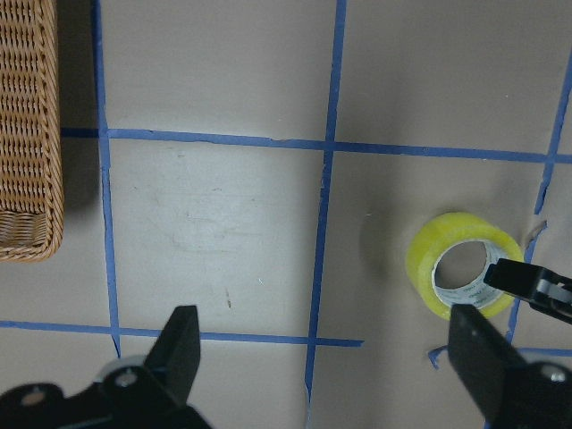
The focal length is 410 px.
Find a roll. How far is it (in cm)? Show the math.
Location: (450, 230)
Edges: (439, 316), (486, 221)
Size in the image = sqrt((486 - 439)**2 + (316 - 221)**2) = 106 px
True size ~ 11.1 cm
Distance from the camera = focal length * true size / size in the image = 410 * 11.1 / 106 = 42.9 cm
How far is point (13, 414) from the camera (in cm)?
8.8
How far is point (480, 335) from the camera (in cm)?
11.7
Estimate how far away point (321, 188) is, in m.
0.457
